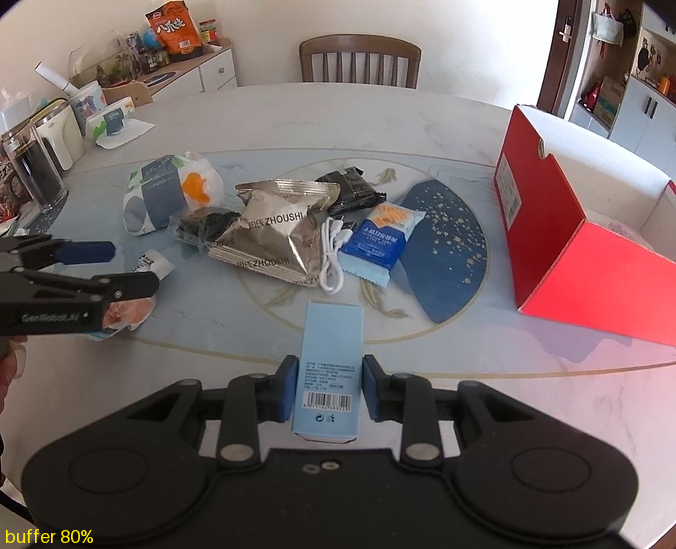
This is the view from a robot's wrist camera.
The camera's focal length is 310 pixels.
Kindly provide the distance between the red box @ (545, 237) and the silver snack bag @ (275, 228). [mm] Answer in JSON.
{"answer_mm": 216}
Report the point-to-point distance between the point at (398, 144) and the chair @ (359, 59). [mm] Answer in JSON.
{"answer_mm": 905}
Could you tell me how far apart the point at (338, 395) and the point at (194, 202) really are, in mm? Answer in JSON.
{"answer_mm": 261}
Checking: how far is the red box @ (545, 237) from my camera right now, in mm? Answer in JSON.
{"answer_mm": 199}
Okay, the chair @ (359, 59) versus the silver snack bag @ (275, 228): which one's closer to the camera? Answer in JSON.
{"answer": "silver snack bag"}
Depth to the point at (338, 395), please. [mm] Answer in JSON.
{"answer_mm": 130}
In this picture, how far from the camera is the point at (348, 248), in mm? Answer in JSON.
{"answer_mm": 264}
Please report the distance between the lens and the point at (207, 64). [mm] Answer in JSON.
{"answer_mm": 821}
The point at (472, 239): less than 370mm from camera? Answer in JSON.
{"answer": true}
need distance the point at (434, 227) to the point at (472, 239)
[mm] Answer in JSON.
{"answer_mm": 40}
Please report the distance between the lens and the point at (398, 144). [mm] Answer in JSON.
{"answer_mm": 395}
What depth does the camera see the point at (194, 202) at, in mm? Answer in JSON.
{"answer_mm": 298}
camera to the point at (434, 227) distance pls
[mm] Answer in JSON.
{"answer_mm": 295}
